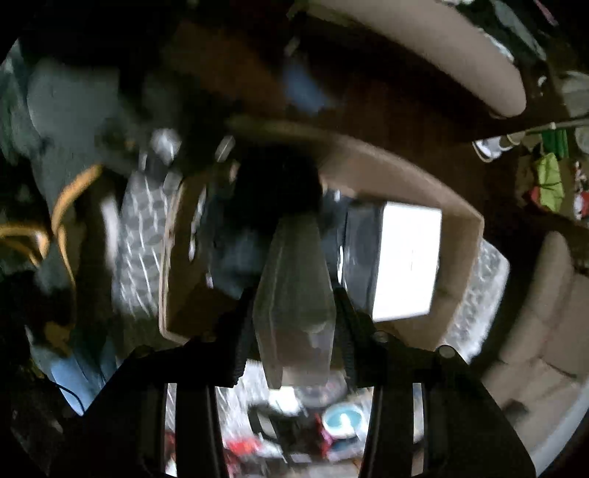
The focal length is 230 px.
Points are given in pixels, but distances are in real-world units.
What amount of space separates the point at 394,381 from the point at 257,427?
0.400m

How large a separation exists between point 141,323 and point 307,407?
0.355 m

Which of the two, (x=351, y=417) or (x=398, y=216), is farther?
(x=351, y=417)

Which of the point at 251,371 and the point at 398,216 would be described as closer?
the point at 398,216

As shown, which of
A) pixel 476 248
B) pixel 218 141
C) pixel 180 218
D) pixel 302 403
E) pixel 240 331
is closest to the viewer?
pixel 240 331

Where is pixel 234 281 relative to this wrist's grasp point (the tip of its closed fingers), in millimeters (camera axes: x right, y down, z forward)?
(-75, 20, 148)

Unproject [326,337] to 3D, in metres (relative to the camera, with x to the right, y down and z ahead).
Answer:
(0.014, 0.042, 0.088)

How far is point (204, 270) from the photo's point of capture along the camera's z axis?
28.0cm

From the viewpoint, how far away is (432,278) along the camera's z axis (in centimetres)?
24.8

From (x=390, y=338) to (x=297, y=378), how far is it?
5.2 cm

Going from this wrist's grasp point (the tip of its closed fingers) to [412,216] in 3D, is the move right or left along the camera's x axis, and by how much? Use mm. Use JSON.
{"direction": "right", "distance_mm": 136}

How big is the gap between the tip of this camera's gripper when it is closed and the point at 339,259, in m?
0.189

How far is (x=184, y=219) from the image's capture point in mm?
202

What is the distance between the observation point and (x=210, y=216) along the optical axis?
26.2cm

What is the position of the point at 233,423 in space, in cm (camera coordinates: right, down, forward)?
(-13.7, 42.8, 37.9)

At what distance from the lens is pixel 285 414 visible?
1.205 ft

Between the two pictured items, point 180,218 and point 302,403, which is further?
point 302,403

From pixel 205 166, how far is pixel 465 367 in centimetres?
15.2

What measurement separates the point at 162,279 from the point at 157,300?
19.4 centimetres

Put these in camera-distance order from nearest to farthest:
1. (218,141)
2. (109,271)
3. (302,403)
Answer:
(218,141)
(109,271)
(302,403)

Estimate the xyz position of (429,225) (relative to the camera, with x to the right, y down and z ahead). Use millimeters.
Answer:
(166, -14, 241)

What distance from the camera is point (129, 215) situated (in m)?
0.301

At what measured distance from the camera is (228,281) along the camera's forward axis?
10.96 inches

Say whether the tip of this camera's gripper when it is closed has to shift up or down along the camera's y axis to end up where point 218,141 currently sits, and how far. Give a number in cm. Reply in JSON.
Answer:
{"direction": "up", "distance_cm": 9.2}

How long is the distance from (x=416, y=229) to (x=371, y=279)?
3.09 inches

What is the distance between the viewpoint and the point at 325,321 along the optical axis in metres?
0.086

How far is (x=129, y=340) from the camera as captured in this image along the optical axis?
323 millimetres
